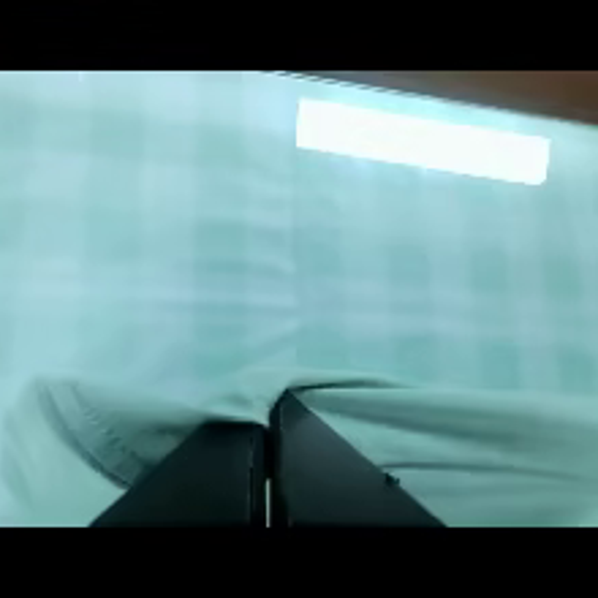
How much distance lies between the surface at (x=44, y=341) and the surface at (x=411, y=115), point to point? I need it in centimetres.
35.5 cm
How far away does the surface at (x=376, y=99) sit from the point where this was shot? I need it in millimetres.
561 mm
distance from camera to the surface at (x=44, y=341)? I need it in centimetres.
41.1 cm
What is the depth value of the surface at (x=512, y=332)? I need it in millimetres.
535 mm
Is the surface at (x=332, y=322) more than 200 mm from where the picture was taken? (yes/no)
Yes
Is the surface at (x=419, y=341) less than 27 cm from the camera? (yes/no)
No
